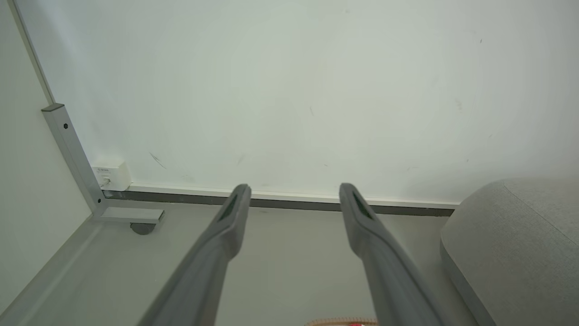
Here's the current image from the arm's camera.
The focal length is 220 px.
Check which of the surface at <526, 172> and the surface at <140, 301> is farther from the camera.
=> The surface at <526, 172>
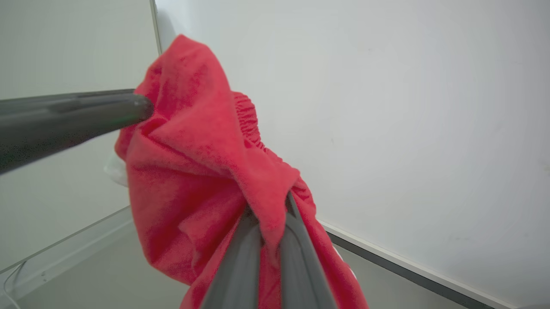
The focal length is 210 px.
Check which of the surface at <488, 63> and the surface at <56, 253> is farther from the camera.
=> The surface at <56, 253>
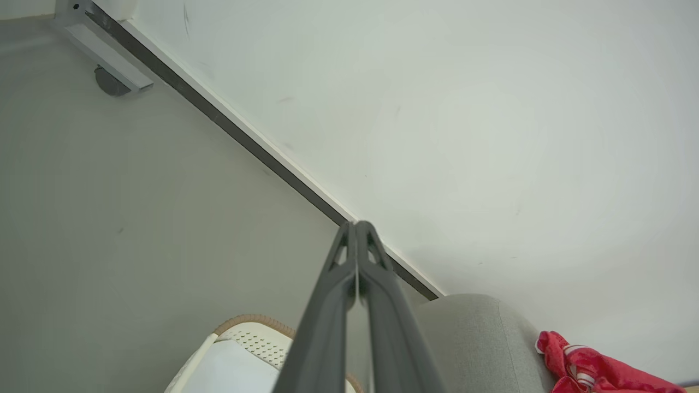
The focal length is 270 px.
Check which of the surface at <513, 21> and the surface at <498, 127> is farther from the camera.
=> The surface at <498, 127>
